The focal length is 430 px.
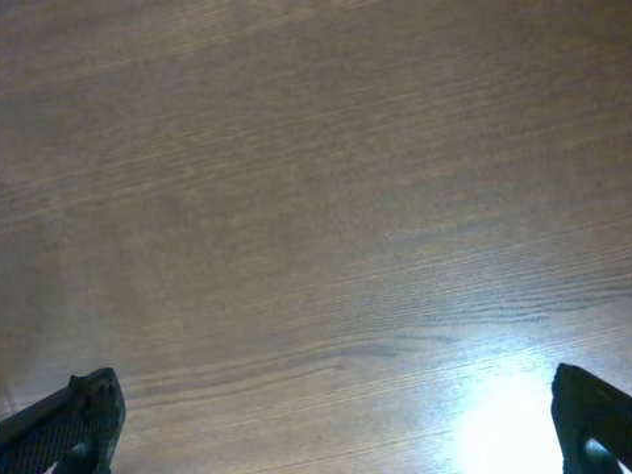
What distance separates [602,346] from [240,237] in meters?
0.308

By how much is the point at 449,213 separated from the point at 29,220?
0.335 metres

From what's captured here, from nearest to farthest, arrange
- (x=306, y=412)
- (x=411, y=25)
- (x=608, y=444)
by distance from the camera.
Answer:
(x=608, y=444), (x=411, y=25), (x=306, y=412)

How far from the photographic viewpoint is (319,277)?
0.342m

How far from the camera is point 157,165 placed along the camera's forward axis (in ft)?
1.111

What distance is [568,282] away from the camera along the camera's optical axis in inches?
13.32

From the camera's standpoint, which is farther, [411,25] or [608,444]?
[411,25]

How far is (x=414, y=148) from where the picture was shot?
13.11 inches

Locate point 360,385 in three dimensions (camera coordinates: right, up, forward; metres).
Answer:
(0.036, -0.121, 0.349)

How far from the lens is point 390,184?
336 millimetres

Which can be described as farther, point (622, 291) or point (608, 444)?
point (622, 291)

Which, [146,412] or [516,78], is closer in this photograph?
[516,78]

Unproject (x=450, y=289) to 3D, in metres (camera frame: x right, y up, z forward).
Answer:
(0.109, -0.042, 0.341)

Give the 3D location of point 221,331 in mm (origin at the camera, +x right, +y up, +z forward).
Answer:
(-76, -76, 348)

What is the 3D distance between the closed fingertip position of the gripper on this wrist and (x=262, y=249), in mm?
252

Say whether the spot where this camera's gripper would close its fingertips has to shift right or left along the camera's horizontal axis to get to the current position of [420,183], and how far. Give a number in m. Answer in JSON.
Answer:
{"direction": "right", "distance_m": 0.080}

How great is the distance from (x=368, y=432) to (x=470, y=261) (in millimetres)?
164

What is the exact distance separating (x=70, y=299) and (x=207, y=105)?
0.191 meters

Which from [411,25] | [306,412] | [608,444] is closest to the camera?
[608,444]

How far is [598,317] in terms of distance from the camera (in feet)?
1.115

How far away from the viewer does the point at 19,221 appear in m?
0.344

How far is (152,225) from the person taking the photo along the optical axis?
0.342 meters

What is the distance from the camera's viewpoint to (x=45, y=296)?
34.9 cm

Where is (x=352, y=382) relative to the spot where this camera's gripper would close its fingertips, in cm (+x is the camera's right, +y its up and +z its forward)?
(2.7, -8.4, 25.4)

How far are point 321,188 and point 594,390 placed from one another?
0.891 feet

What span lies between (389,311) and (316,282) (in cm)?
6.3

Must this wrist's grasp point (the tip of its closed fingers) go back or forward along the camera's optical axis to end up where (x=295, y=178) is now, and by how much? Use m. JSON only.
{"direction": "forward", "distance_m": 0.242}
